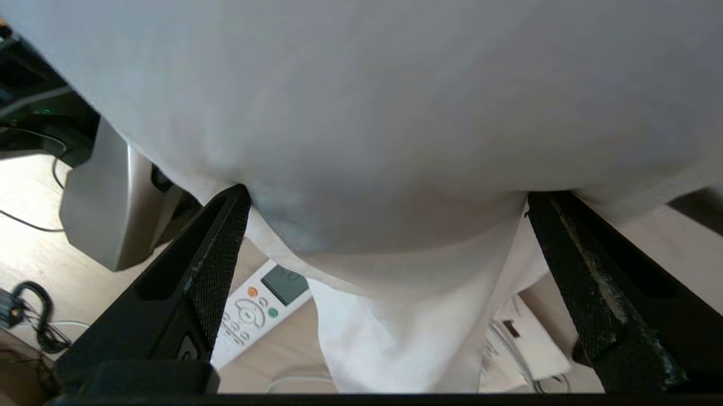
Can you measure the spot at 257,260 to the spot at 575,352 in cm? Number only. 28.6
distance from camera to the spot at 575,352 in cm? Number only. 30.0
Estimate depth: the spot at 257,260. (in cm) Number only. 33.7
